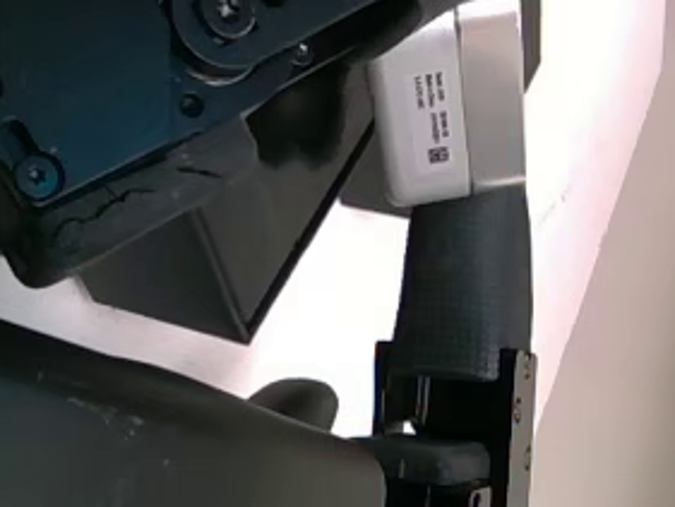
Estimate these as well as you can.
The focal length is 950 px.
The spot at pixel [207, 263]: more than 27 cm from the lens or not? No
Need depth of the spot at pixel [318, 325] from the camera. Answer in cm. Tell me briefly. The spot at pixel [318, 325] sits about 29.8 cm away.
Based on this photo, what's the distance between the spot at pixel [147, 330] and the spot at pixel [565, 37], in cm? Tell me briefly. I'd say 40.9 cm.
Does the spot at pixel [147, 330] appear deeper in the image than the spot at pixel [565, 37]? No
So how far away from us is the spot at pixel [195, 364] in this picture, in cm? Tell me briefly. Approximately 23.3 cm.
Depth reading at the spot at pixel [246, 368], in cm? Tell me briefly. The depth is 25.8 cm.
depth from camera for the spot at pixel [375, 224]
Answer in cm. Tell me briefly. About 32.5 cm from the camera.
